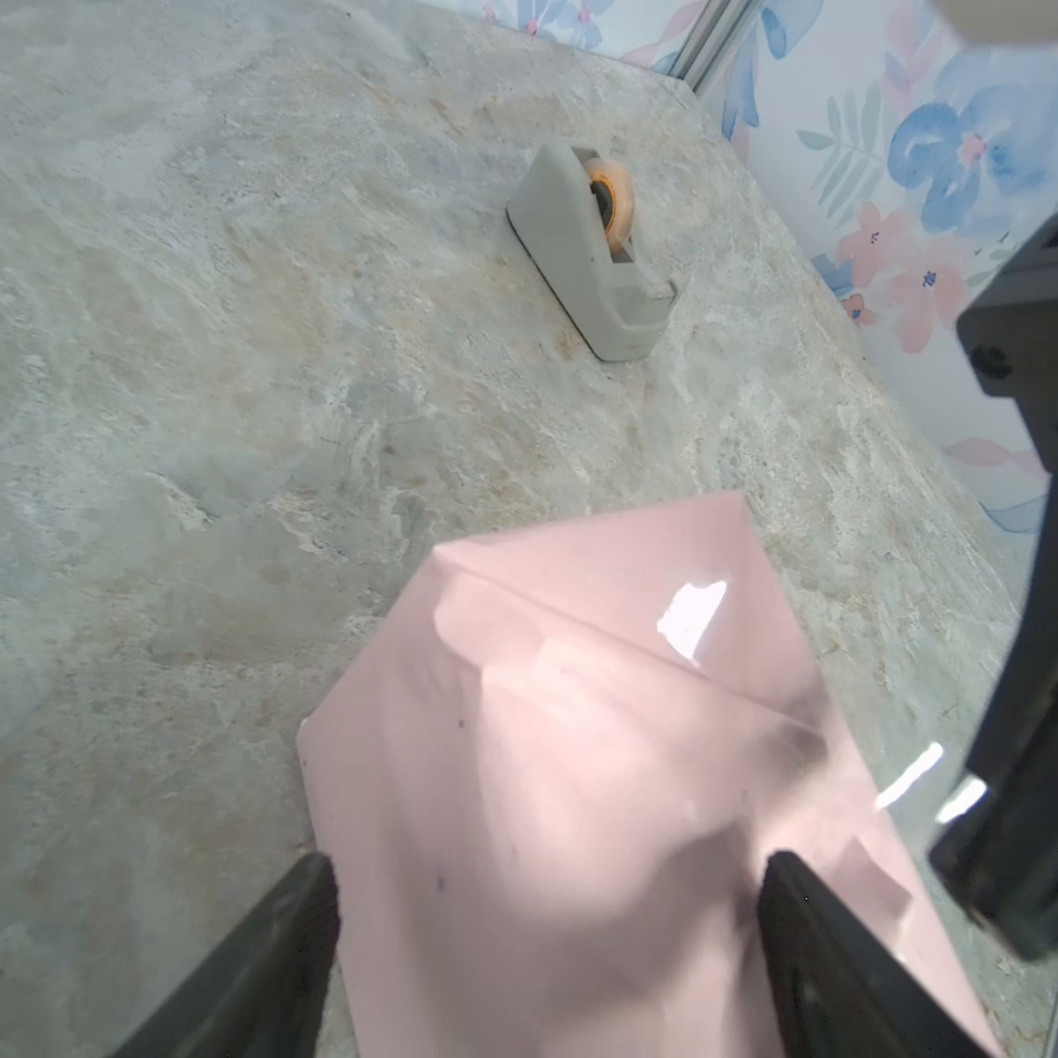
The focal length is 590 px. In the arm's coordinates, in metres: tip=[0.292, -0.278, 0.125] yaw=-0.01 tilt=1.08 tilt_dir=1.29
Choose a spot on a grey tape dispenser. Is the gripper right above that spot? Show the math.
Grey tape dispenser: pixel (592, 248)
Where the gripper would land: (549, 885)
Error right in the picture ≈ 0.068 m
Error up in the picture ≈ 0.304 m
Picture right, in the arm's axes = (cos(yaw), sin(yaw)) = (cos(-0.01), sin(-0.01)) = (1.000, -0.010)
Picture up, in the arm's axes = (-sin(yaw), cos(yaw)) = (0.010, 1.000)
Move = error right × picture right + error up × picture up = 0.068 × (1.000, -0.010) + 0.304 × (0.010, 1.000) = (0.071, 0.303) m
Target = tip + move = (0.292, -0.278) + (0.071, 0.303) = (0.363, 0.025) m
Length of the move = √(0.071² + 0.303²) = 0.311 m
Lined up (within 0.02 m)? 0.311 ≥ 0.02, so no
